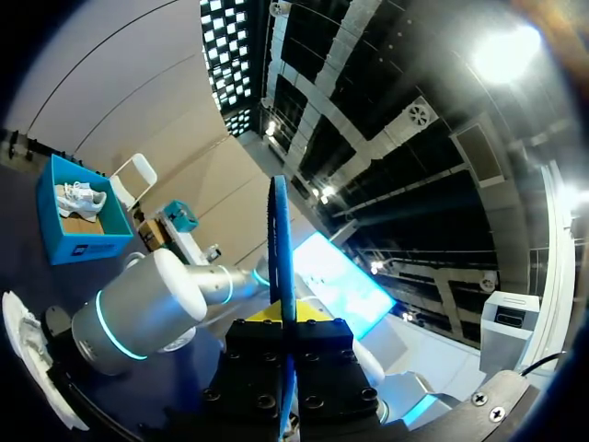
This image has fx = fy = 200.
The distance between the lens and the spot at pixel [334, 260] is 1.69m.
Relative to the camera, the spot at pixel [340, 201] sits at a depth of 7.00m.
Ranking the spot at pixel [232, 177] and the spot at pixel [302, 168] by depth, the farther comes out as the spot at pixel [302, 168].
